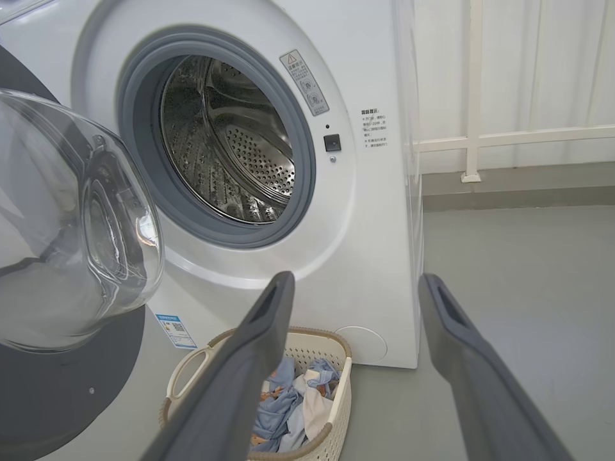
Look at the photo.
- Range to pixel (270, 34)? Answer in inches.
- 14.9 in.
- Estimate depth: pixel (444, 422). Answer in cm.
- 49.8 cm.
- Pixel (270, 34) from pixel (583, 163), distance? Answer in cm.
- 130.2 cm.
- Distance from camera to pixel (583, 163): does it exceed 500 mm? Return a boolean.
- True
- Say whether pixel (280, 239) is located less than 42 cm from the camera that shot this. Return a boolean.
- False
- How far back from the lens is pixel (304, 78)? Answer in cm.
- 39.0 cm.
